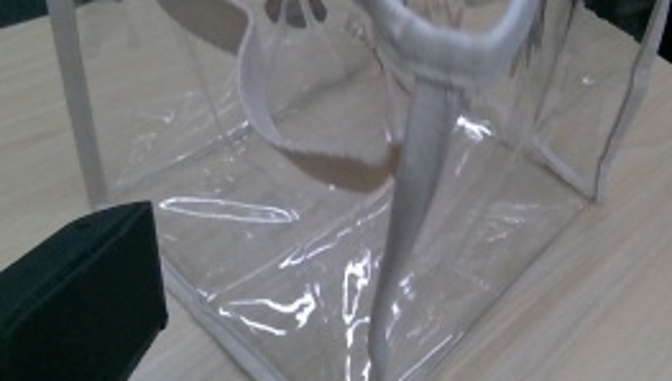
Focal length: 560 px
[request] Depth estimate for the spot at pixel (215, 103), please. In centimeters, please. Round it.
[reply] 39 cm
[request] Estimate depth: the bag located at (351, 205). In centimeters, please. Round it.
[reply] 34 cm
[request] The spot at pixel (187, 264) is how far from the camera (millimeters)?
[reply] 310 mm
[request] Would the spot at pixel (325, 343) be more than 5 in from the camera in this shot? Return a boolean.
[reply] true
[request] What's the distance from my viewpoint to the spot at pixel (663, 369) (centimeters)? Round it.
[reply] 29 cm
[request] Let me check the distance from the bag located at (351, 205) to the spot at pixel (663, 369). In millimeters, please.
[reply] 202 mm
